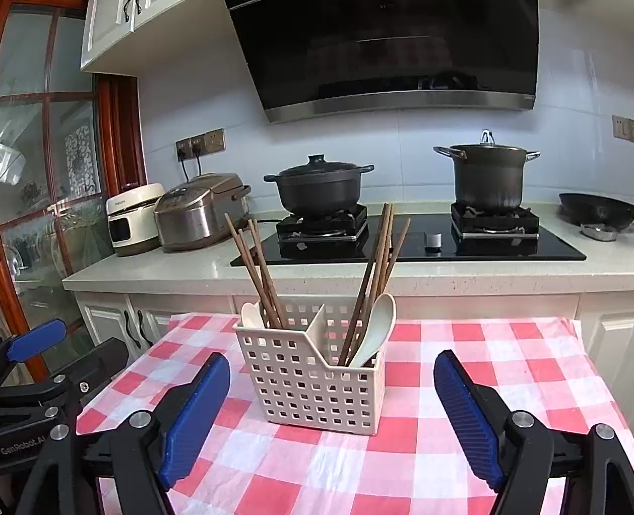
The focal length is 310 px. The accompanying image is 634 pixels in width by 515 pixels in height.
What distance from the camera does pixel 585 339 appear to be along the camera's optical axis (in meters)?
0.468

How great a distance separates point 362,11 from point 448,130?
1.626 feet

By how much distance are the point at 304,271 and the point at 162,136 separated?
3.672ft

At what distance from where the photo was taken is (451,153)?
68.2 cm

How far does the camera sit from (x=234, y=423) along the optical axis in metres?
0.358

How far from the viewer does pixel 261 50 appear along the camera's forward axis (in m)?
0.805

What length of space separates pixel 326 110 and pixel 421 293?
0.731 meters

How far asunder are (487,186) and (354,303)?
516 millimetres

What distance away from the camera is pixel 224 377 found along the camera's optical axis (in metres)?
0.114

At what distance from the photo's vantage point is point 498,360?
397 mm

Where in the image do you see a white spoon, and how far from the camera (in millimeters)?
(253, 317), 344 millimeters

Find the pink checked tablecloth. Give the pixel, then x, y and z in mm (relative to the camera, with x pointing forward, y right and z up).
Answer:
[381,498], at (230, 60, -232)

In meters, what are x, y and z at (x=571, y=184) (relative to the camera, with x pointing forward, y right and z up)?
(0.843, 0.929, 0.292)

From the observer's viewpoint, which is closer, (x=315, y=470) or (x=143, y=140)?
(x=315, y=470)

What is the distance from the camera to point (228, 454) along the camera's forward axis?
30.6 cm

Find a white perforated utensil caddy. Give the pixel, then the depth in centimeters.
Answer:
[316,382], 30.3 centimeters

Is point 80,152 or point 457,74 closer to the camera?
point 457,74

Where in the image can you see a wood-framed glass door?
(44, 171)

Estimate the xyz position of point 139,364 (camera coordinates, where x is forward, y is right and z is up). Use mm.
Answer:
(508, -348, -201)

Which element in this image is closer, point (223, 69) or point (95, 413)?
point (95, 413)

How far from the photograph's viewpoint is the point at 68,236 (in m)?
1.179
